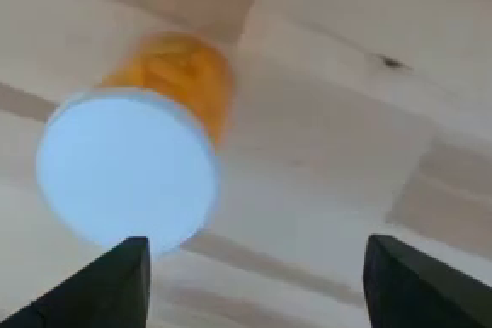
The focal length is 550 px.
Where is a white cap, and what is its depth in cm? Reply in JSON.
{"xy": [126, 155], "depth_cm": 13.5}
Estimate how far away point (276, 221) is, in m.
0.217
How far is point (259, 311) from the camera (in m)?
0.241
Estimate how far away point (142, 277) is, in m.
0.095
